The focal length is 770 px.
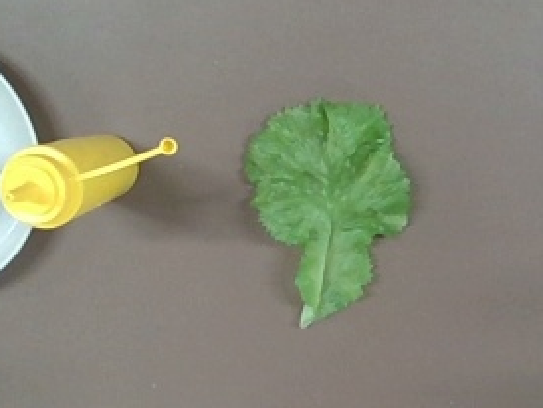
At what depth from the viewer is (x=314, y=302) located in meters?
0.57

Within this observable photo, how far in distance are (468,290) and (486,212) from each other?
61mm

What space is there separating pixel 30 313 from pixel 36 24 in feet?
0.71

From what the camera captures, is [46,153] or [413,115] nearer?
[46,153]

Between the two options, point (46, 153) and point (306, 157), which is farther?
point (306, 157)

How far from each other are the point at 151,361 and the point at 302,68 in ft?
0.83

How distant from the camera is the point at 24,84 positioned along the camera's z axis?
0.58 m

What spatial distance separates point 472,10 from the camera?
550 millimetres

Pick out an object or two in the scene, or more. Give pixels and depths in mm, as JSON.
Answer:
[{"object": "green lettuce leaf", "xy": [327, 197], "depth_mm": 560}, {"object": "yellow mustard bottle", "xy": [66, 181], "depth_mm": 436}]

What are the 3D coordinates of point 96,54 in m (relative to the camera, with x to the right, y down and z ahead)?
(-0.125, -0.107, 0.573)

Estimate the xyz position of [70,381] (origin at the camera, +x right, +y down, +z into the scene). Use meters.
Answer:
(-0.159, 0.142, 0.613)

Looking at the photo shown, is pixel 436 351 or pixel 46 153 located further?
pixel 436 351

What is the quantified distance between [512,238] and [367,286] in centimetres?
11.6

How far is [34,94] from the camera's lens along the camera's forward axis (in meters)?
0.58

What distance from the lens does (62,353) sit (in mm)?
610

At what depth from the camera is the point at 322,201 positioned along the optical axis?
56.1 centimetres

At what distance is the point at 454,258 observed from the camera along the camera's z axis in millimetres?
577

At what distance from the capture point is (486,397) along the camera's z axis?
1.938ft
